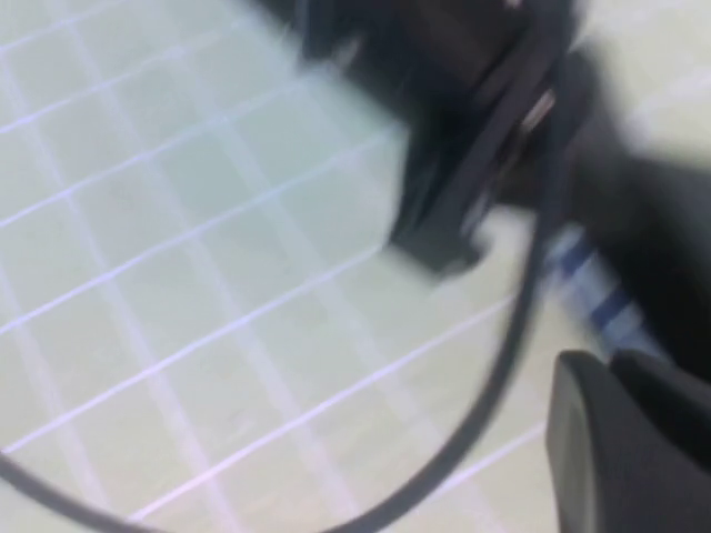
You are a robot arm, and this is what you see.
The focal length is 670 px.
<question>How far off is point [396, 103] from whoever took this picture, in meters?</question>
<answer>0.198 m</answer>
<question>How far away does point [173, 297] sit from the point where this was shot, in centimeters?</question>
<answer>28.1 cm</answer>
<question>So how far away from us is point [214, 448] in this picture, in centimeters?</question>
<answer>25.7 cm</answer>
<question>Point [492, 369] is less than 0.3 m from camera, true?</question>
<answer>yes</answer>
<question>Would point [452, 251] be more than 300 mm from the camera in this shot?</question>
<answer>no</answer>
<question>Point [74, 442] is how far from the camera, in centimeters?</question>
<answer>26.2 cm</answer>
